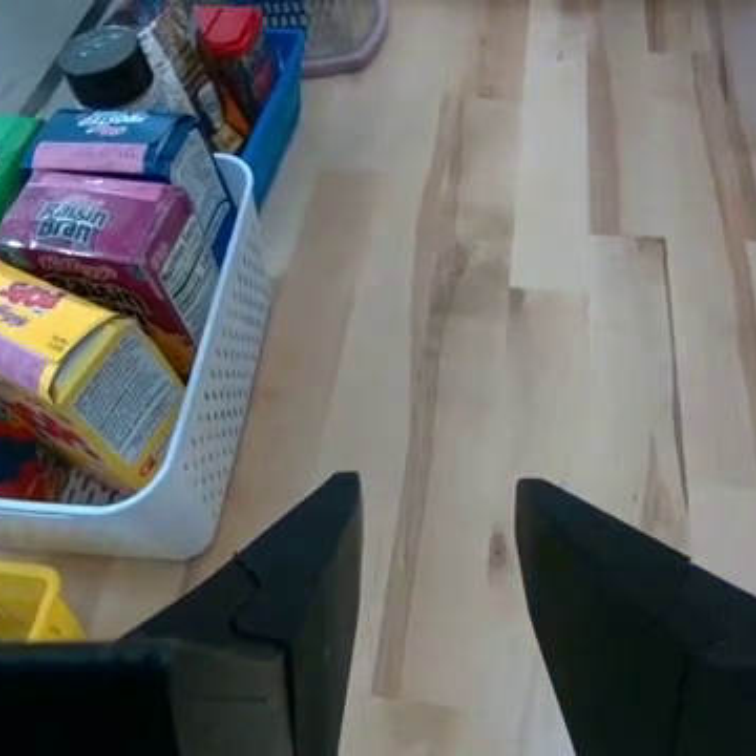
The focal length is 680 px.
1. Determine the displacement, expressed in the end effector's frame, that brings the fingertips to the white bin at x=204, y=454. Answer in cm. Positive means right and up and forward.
-8.5, -7.3, 16.8
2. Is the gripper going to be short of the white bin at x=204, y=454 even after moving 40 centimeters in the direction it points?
no
